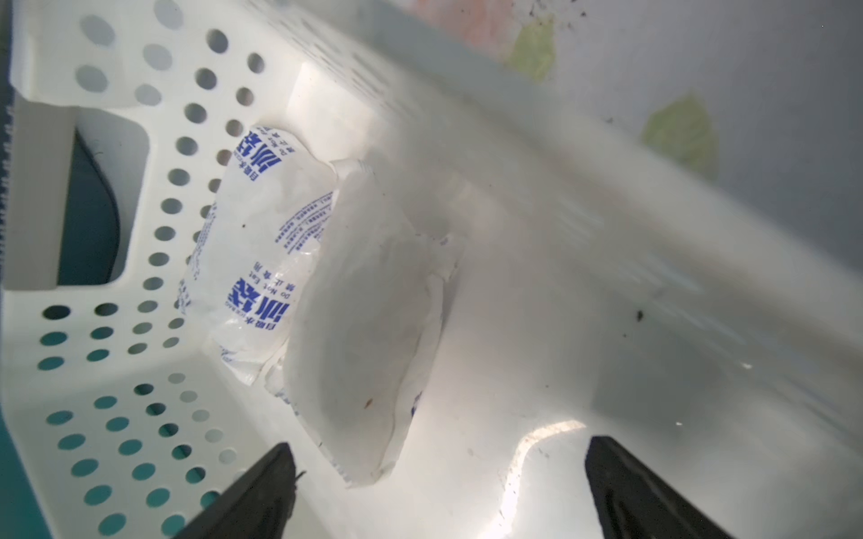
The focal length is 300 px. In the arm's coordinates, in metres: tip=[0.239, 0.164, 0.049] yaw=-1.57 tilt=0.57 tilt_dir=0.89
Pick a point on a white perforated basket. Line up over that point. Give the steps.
White perforated basket: pixel (726, 382)
Going straight down, the gripper lands at: (479, 393)
Gap right in the image ~ 0.080 m
Gap up in the image ~ 0.021 m
Image right, in the arm's axes = (cos(yaw), sin(yaw)) = (cos(-1.57), sin(-1.57)) = (0.001, -1.000)
Image up, in the arm's axes = (-sin(yaw), cos(yaw)) = (1.000, 0.001)
Move = gap right * image right + gap up * image up = 0.080 * (0.001, -1.000) + 0.021 * (1.000, 0.001) = (0.021, -0.080) m
Target = tip + move = (0.239, 0.164) + (0.021, -0.080) = (0.260, 0.084) m
Length of the move = sqrt(0.021**2 + (-0.080)**2) = 0.083 m
Lined up to begin with (within 0.02 m)? 0.083 >= 0.02, so no
